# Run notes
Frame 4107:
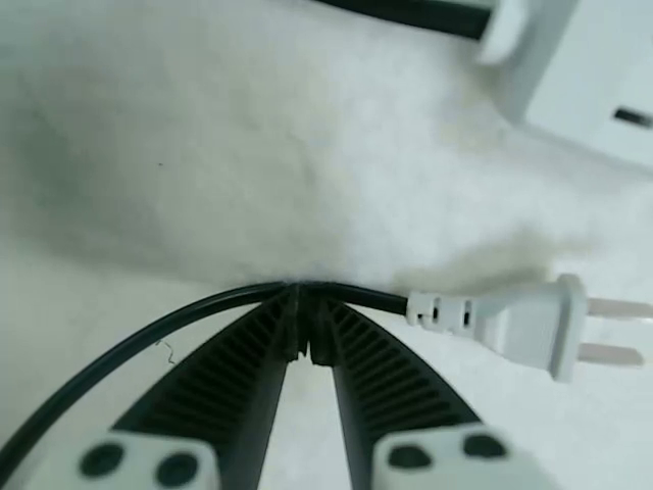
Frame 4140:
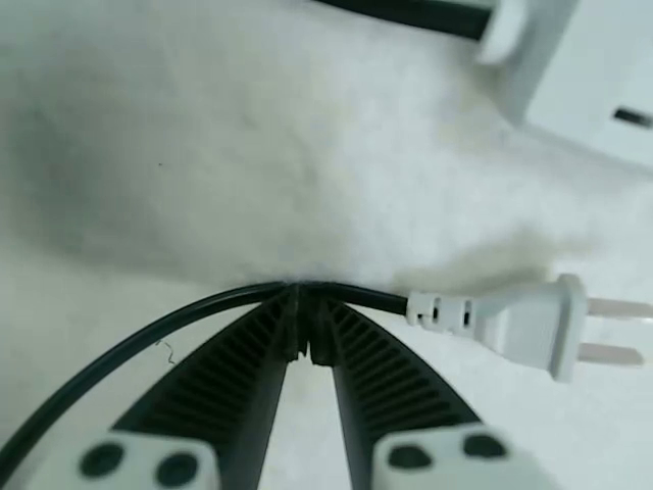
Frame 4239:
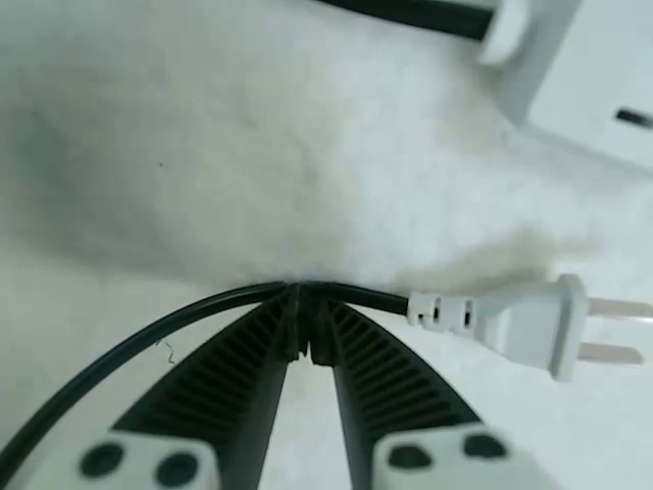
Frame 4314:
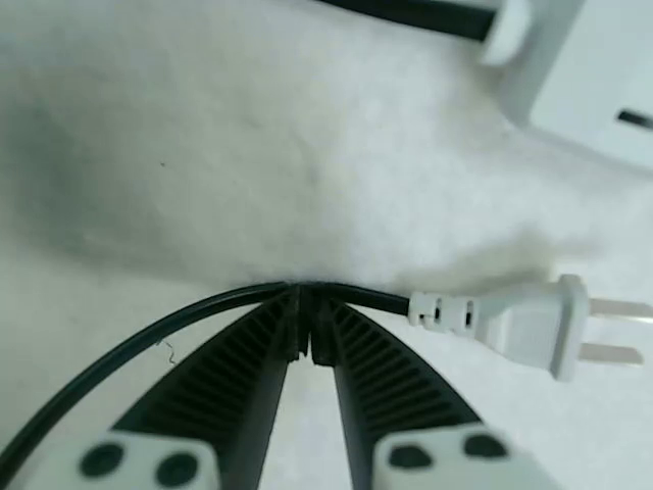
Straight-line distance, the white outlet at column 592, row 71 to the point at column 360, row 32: 5.2 cm.
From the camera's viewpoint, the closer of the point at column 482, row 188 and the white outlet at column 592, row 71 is the white outlet at column 592, row 71.
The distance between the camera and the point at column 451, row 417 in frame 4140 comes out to 8.7 cm.
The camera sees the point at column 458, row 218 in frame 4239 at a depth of 13.5 cm.
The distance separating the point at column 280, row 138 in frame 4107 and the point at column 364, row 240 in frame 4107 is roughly 3.9 cm.
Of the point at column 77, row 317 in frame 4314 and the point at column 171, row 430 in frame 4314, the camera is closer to the point at column 171, row 430 in frame 4314.
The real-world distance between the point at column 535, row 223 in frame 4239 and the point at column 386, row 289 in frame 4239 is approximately 4.9 cm.
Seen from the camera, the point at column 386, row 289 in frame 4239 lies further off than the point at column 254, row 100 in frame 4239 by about 3.0 cm.
